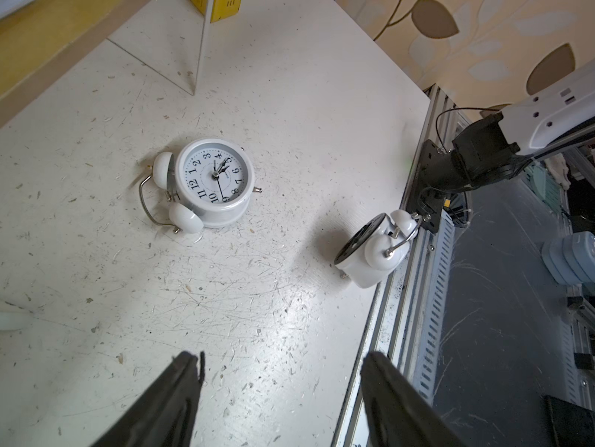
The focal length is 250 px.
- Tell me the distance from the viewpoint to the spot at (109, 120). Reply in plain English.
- The spot at (109, 120) appears at a camera distance of 25.6 centimeters.
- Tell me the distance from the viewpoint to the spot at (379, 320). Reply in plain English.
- The spot at (379, 320) appears at a camera distance of 34.9 centimeters.
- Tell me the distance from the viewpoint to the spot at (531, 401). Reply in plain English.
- The spot at (531, 401) appears at a camera distance of 44.7 centimeters.
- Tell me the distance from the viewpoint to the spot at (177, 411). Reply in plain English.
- The spot at (177, 411) appears at a camera distance of 7.4 centimeters.
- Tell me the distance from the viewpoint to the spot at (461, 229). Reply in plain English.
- The spot at (461, 229) appears at a camera distance of 50.6 centimeters.
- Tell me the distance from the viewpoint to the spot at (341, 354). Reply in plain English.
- The spot at (341, 354) appears at a camera distance of 30.7 centimeters.
